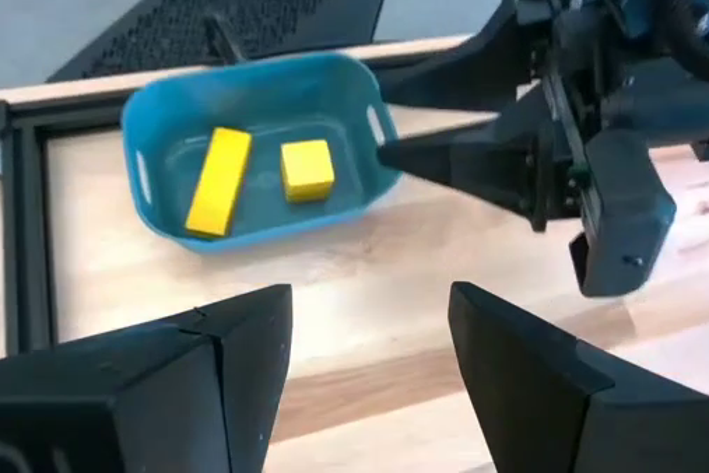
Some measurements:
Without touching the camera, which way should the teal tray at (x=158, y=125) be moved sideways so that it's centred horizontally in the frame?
Right
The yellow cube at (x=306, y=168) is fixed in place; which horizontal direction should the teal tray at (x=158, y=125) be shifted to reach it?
Right
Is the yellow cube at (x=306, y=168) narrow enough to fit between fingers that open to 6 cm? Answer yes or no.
Yes
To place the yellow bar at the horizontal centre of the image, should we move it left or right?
Right
